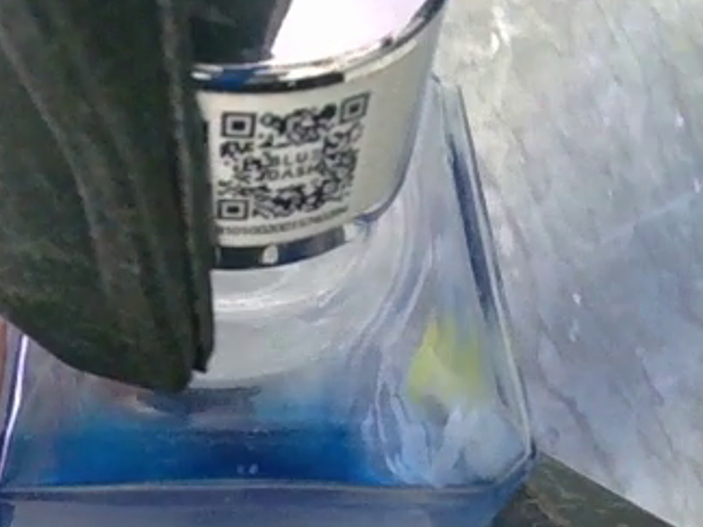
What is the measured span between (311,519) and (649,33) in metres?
0.212

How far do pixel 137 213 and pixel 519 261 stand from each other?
0.778 feet

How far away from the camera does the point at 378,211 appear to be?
0.278 feet

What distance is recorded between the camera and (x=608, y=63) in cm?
27.2

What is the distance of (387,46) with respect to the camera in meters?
0.069

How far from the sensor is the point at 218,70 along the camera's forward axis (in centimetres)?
6.5

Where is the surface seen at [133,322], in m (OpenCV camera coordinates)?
(-0.017, 0.005, 0.072)

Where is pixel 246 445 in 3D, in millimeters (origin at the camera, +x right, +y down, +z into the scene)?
(-10, 17, 87)

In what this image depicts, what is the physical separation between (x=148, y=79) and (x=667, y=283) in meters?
0.221

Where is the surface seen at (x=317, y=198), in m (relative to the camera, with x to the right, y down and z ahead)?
(-0.003, -0.005, 0.076)

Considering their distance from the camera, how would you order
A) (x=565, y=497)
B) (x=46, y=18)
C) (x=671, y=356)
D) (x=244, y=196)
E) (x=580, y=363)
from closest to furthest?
(x=46, y=18) < (x=244, y=196) < (x=565, y=497) < (x=671, y=356) < (x=580, y=363)

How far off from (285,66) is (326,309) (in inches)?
1.16

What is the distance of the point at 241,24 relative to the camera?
6.8 centimetres

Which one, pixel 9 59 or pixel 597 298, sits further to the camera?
pixel 597 298

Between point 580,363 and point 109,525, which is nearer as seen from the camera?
point 109,525

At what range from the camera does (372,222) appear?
85 millimetres

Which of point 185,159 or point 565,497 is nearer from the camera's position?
point 185,159

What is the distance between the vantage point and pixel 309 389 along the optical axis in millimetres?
90

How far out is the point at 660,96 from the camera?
10.25 inches

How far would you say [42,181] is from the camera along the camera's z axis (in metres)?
0.063

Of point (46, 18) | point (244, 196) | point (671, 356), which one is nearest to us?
point (46, 18)

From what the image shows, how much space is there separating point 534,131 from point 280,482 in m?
0.222
